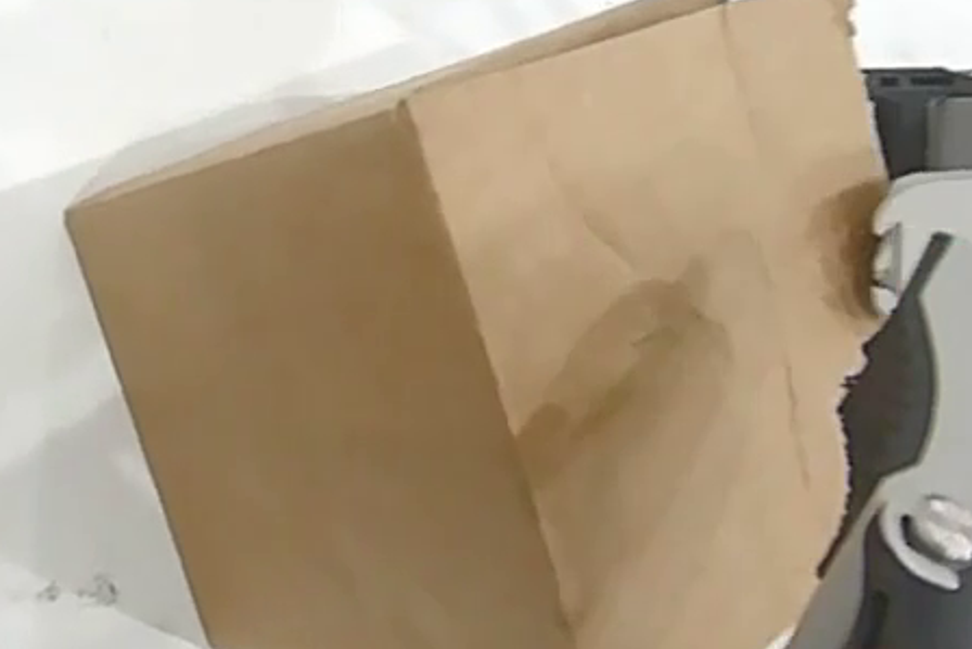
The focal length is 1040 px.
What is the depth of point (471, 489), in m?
0.121
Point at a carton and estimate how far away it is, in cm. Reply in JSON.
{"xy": [502, 376], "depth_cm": 11.4}
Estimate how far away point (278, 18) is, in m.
0.209
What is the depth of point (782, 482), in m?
0.141
